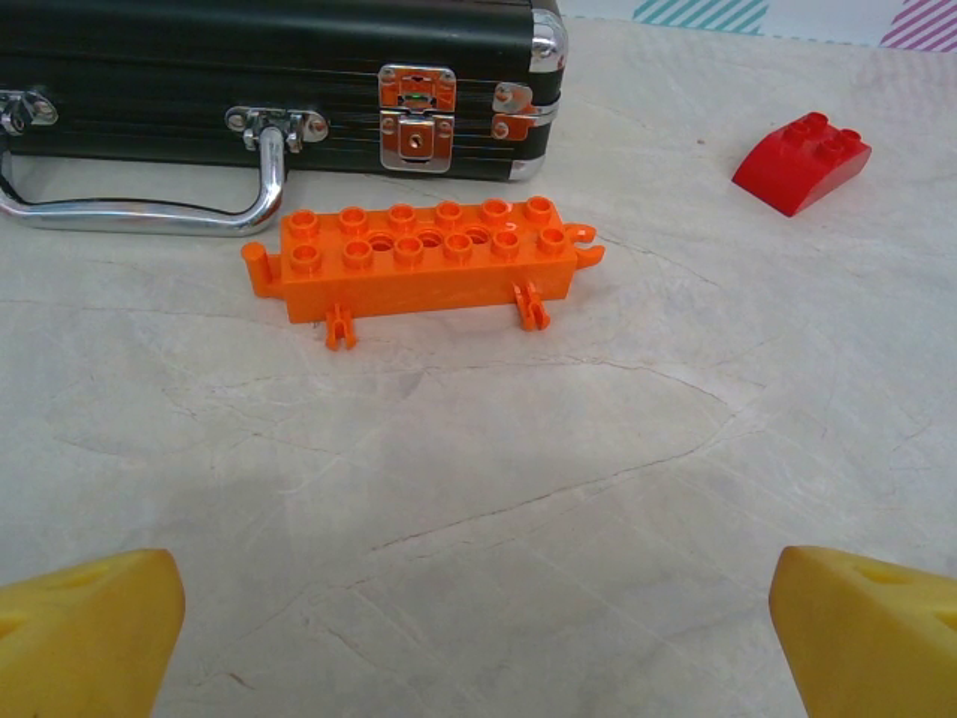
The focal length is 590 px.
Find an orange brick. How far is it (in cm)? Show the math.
Pixel: (423, 262)
Endpoints: (252, 283), (598, 261)
Span in pixels = √((598 - 252)² + (283 - 261)²) = 347 px
Real span ≈ 11.8 cm
Depth = focal length · real span / span in pixels = 590 · 11.8 / 347 = 20.1 cm
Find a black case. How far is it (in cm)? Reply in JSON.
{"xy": [268, 68], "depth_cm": 20.0}
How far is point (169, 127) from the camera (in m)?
0.21
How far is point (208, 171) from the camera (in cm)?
23.1
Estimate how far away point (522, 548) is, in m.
0.15
